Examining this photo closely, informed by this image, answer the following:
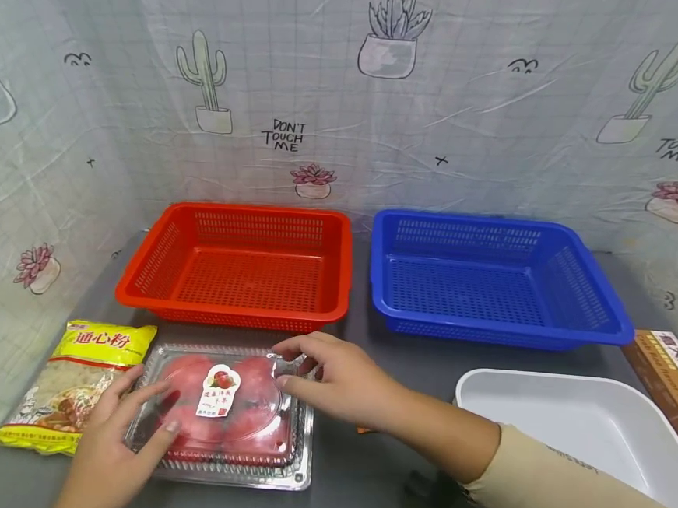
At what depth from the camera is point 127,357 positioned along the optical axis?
19.93 inches

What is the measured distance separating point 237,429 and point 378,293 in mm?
274

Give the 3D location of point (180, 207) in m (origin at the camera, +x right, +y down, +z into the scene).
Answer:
(-0.308, -0.100, 0.680)

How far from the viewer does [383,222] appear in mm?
683

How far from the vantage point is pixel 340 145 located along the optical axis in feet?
2.031

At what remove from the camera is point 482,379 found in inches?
19.58

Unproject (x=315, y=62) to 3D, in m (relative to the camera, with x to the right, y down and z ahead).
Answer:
(-0.034, -0.299, 0.517)

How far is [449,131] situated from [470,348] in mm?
379

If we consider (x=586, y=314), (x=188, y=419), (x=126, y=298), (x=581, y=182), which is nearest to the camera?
(x=188, y=419)

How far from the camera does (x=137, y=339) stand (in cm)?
53.6

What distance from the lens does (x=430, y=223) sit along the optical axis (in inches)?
28.33

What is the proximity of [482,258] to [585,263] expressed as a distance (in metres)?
0.168

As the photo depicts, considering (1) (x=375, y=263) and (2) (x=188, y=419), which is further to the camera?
(1) (x=375, y=263)

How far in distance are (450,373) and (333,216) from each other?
1.124 feet

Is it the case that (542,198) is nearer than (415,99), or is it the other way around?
(415,99)

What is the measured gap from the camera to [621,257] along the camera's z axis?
2.674ft

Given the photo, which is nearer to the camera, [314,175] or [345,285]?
[345,285]

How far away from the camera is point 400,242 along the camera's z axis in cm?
73.2

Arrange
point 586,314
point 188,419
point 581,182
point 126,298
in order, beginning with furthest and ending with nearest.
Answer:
point 581,182 > point 586,314 > point 126,298 > point 188,419

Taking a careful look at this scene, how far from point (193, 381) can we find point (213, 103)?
1.497 ft

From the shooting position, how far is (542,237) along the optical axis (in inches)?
28.21

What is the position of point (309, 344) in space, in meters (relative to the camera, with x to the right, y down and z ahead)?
(-0.033, 0.108, 0.395)

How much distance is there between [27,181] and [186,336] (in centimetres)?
33.8
